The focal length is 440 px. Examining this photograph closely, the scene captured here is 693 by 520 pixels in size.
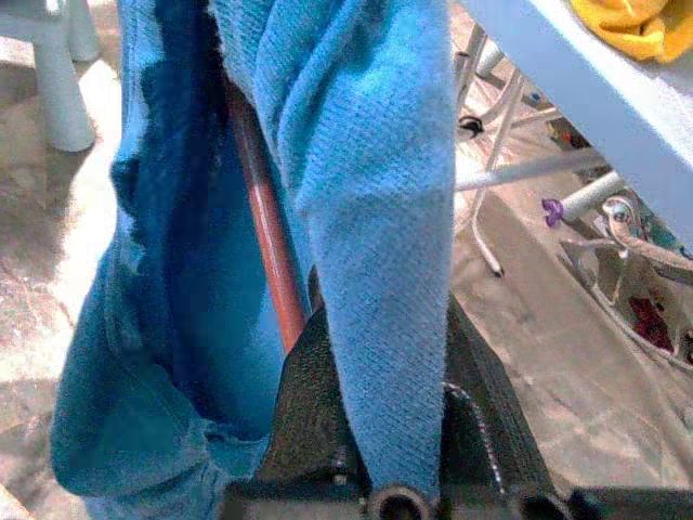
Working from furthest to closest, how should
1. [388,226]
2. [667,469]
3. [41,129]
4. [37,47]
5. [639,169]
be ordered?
1. [667,469]
2. [41,129]
3. [37,47]
4. [639,169]
5. [388,226]

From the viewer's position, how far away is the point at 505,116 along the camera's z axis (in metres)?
0.906

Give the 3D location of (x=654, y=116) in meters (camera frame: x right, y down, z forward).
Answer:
(0.232, -0.105, 0.329)

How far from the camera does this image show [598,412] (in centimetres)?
117.1

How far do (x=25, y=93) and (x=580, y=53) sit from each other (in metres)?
1.025

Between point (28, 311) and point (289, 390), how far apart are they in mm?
849

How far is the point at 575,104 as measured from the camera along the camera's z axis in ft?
1.157

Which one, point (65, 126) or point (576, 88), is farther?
point (65, 126)

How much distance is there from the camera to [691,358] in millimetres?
1439

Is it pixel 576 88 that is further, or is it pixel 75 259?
pixel 75 259

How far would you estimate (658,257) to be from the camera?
1.219 m

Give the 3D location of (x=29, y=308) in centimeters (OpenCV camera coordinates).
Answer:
(-53.0, 8.7, 73.4)

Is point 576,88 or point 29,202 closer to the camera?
point 576,88

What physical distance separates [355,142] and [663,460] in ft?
5.099

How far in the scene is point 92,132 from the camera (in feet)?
2.902

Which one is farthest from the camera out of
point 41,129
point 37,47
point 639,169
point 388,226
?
point 41,129

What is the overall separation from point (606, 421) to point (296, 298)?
1.357 m

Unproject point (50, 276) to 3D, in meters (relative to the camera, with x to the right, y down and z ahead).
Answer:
(-0.518, 0.036, 0.767)

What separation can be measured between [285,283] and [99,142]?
984 mm

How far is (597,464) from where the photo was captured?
1092mm

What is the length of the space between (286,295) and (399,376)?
0.047m

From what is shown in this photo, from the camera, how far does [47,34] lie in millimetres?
684

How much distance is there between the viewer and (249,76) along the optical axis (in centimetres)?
6.8
